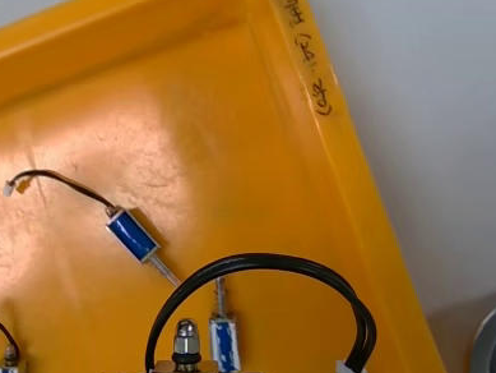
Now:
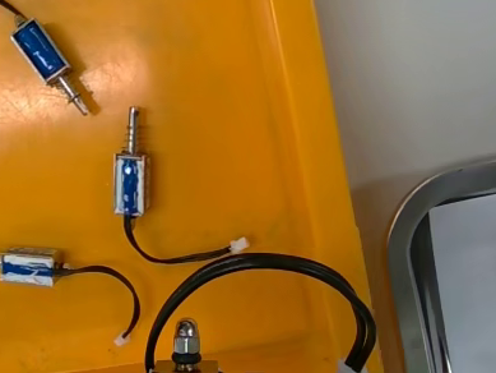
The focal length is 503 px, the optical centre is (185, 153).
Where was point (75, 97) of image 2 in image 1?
[167, 272]
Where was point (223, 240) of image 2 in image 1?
out of view
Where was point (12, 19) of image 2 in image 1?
[103, 210]
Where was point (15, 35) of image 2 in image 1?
[110, 224]
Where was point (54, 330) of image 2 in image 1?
out of view
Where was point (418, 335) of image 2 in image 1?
out of view
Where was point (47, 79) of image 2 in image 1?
[142, 260]
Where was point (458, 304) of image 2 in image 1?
out of view
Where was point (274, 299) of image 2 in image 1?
out of view
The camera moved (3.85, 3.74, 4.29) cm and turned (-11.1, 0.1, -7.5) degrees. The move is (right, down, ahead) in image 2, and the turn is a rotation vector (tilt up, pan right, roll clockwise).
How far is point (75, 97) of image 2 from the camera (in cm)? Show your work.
Same point in image 1: (167, 272)
Lens distortion: small
Without the rotation = (167, 272) rotated by (11.1, -0.1, 7.5) degrees = (158, 169)
Shift in x = 158 - 75 = 83 px
Pixels from centre = 158 - 185 = -27 px
Depth = (focal length * move right - pixels from centre * move ahead) / shift = (503 * 3.85 - (-27) * 4.29) / 83 = (1936.55 - (-115.83)) / 83 = 2052.38 / 83 = 24.7 cm
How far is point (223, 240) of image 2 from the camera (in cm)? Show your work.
Same point in image 1: out of view, so can't triangulate
Estimated depth: about 25.8 cm
